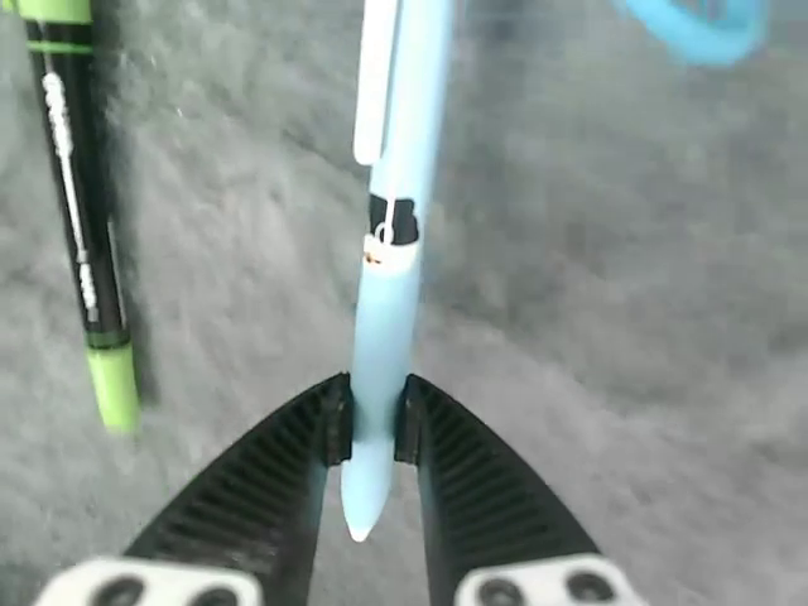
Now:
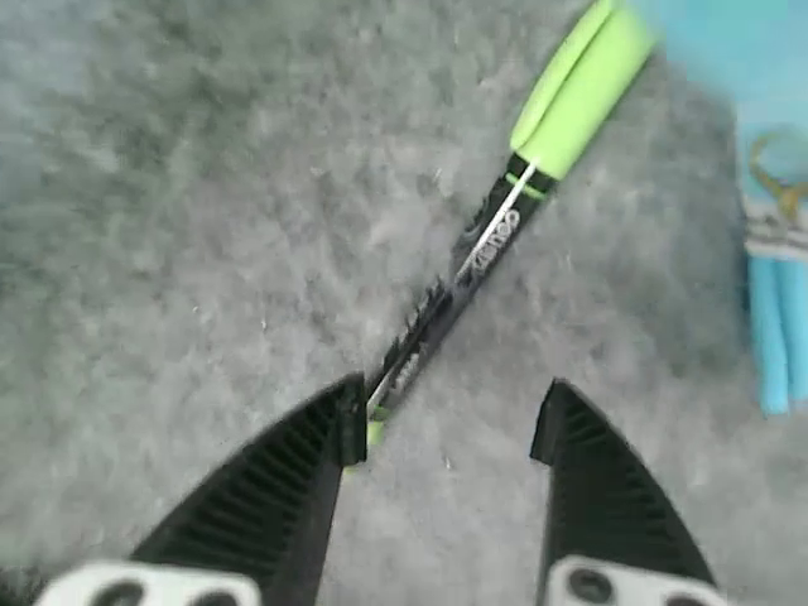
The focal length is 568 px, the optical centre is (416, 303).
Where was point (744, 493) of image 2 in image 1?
[552, 290]
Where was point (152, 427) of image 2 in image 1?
out of view
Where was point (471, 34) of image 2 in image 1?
out of view
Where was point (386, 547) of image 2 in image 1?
hidden
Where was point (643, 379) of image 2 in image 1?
[348, 206]
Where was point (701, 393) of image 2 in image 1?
hidden
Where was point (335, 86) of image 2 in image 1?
out of view
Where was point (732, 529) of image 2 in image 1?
[573, 338]
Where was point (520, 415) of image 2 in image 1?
[262, 298]
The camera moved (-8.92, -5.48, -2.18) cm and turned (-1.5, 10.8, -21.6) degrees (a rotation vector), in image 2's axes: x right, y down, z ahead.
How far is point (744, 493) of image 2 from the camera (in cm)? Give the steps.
Same point in image 1: (552, 290)
Lens distortion: small
Corrected for the turn = (552, 290) rotated by (1.5, -10.8, 21.6) degrees = (443, 306)
Parallax in x = 443 - 744 = -301 px
Pixels from centre = 443 - 416 = 27 px
Depth = (focal length · move right - pixels from centre · move ahead) / parallax = (568 · (-8.92) - 27 · (-2.18)) / (-301) = (-5066.56 - (-58.86)) / (-301) = -5007.7 / (-301) = 16.6 cm
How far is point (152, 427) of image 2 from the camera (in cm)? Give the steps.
Same point in image 1: out of view, so can't triangulate
Estimated depth ≈ 16.0 cm
